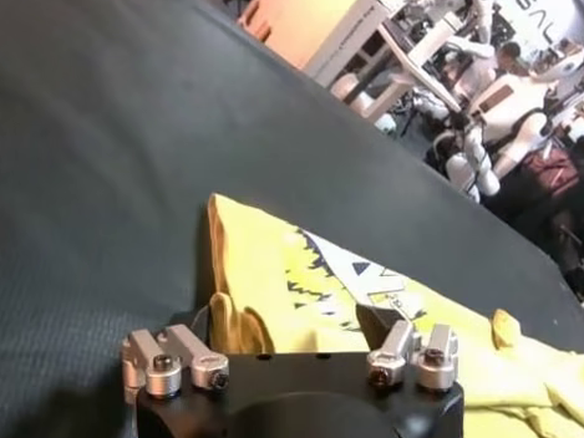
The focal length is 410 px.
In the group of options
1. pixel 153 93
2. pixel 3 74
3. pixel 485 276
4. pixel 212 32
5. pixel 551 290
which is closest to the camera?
pixel 3 74

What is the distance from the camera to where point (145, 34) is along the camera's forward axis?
31.3cm

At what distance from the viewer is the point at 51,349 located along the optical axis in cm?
15.0

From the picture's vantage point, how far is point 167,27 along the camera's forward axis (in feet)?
1.11

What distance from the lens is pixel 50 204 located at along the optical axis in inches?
7.12

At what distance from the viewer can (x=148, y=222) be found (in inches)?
8.51

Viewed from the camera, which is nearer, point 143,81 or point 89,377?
point 89,377

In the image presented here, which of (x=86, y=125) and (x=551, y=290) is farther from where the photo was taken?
(x=551, y=290)

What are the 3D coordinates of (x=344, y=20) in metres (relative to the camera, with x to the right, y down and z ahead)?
(0.151, -0.576, 1.195)

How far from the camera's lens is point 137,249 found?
20.1 cm

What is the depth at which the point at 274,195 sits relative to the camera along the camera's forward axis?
12.32 inches

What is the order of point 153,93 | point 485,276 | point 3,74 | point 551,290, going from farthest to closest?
point 551,290 > point 485,276 > point 153,93 > point 3,74

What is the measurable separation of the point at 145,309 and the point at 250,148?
0.569 ft

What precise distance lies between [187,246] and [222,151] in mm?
98

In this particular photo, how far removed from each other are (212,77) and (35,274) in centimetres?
23.7

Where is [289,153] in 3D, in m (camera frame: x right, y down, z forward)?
(-0.003, -0.058, 0.363)

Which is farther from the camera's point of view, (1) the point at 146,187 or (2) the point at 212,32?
(2) the point at 212,32

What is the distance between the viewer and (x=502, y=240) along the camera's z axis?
2.239 ft

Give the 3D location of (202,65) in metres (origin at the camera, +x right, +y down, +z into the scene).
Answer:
(-0.077, -0.131, 0.346)

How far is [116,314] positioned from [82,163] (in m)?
0.08

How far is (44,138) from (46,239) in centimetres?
5.9

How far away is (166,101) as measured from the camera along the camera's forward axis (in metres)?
0.28

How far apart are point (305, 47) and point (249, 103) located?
0.97 metres
